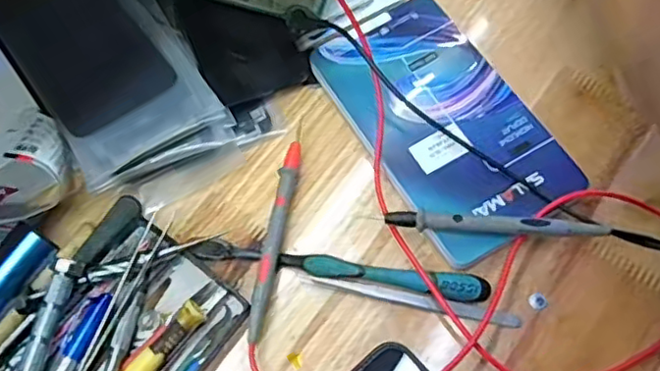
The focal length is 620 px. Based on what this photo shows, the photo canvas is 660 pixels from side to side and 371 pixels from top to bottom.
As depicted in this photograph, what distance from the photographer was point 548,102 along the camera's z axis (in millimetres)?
430

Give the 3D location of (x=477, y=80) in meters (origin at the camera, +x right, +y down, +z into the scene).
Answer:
(0.099, -0.070, 0.417)

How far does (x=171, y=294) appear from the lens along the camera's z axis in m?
0.398

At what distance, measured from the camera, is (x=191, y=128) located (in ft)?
1.251

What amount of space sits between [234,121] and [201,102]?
32 mm

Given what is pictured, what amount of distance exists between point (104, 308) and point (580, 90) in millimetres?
339

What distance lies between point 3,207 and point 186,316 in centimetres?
14.7

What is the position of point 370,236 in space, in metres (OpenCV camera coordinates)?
(0.025, 0.032, 0.388)

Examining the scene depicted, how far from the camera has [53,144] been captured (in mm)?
369

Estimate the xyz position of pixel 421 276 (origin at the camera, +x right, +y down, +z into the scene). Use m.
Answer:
(0.054, 0.054, 0.367)

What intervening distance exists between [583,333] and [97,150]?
309mm

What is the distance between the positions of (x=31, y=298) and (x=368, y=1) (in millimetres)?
304

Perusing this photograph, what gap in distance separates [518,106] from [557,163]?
0.046 meters

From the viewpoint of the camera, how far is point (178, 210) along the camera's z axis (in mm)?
403

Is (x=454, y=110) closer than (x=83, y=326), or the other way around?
(x=83, y=326)

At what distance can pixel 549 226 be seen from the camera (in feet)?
1.173

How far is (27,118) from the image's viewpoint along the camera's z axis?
1.239ft

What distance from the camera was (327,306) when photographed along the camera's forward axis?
0.374 m

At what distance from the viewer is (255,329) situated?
0.363m

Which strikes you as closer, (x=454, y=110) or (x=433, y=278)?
(x=433, y=278)
